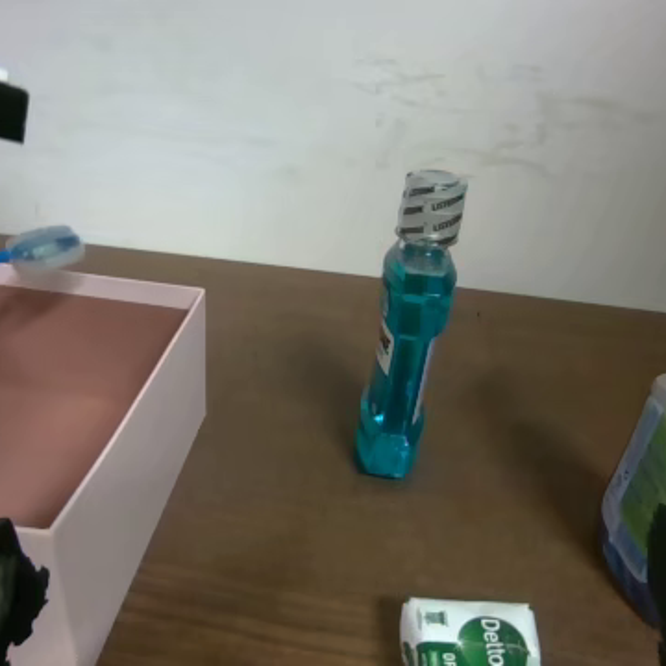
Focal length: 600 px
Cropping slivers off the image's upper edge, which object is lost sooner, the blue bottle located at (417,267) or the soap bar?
the blue bottle
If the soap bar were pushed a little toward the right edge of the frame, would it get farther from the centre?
yes
